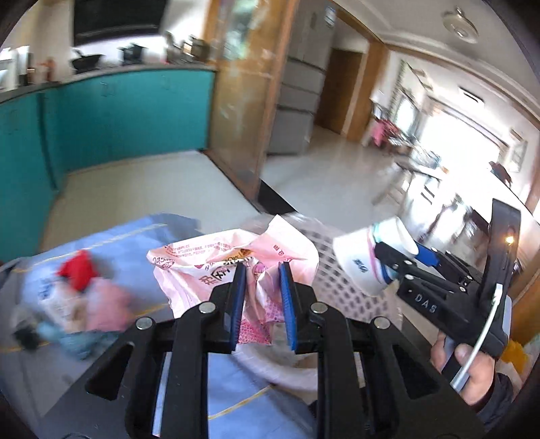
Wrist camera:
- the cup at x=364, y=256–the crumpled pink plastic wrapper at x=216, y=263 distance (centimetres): 15.2
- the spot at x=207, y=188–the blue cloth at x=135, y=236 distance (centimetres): 104.3
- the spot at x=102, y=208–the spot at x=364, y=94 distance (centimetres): 453.1
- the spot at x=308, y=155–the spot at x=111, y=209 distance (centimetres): 203.8
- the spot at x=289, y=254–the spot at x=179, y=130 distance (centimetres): 169.6
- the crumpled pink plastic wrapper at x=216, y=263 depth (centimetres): 12.9
